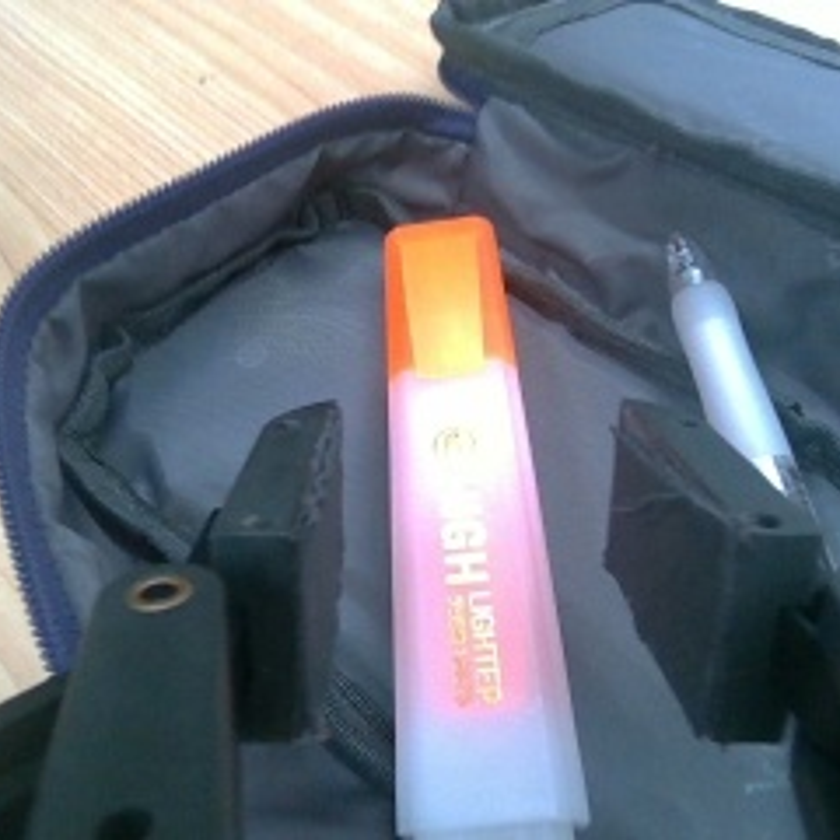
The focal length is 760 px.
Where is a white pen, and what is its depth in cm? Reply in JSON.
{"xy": [726, 376], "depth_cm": 13.8}
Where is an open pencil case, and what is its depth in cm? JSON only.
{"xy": [201, 351], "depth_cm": 16.4}
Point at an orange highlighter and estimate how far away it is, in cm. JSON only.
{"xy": [470, 579], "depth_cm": 11.5}
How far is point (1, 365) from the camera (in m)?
0.12
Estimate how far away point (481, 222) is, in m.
0.16
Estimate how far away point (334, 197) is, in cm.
18.0
